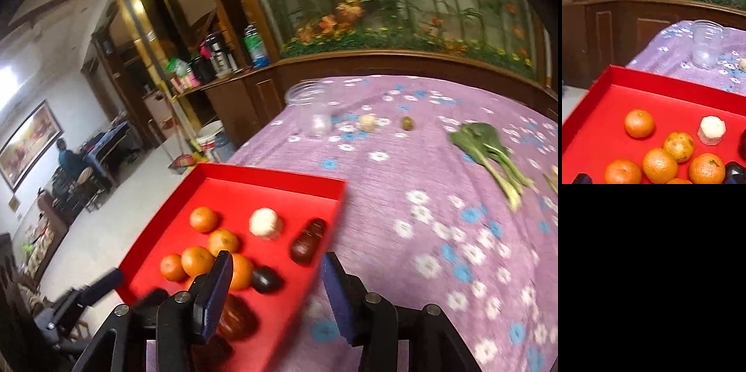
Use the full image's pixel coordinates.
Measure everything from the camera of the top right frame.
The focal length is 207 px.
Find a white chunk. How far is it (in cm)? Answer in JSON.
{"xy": [712, 130], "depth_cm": 23.6}
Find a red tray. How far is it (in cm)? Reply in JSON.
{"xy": [681, 85], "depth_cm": 29.1}
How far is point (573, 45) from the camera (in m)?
1.39
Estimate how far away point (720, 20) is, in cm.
116.8
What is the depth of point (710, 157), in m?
0.19
